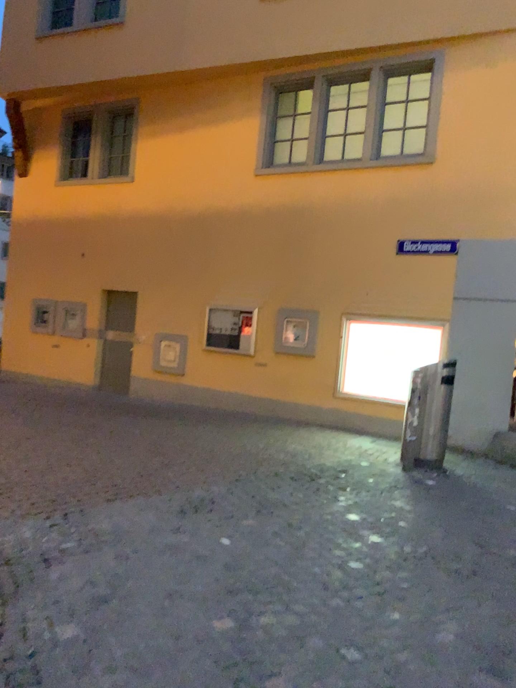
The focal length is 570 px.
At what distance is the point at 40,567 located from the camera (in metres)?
3.01

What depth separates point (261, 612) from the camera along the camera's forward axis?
2.70 m

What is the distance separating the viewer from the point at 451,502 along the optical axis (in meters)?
4.98

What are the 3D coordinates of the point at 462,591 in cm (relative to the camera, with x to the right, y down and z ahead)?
(114, 141, 318)

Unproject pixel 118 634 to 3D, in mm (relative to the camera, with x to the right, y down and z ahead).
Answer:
(-590, 1266, 2432)

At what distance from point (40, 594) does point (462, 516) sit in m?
3.29

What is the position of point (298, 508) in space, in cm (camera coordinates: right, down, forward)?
(32, 132, 441)

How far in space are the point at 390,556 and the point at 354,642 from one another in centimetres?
113

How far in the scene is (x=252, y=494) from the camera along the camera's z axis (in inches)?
183

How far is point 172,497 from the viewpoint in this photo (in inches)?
173

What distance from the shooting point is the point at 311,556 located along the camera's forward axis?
347 centimetres

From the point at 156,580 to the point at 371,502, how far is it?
2.29 m

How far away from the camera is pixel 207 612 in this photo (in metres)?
2.67

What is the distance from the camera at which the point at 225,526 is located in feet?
12.7

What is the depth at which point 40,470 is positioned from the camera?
477 cm
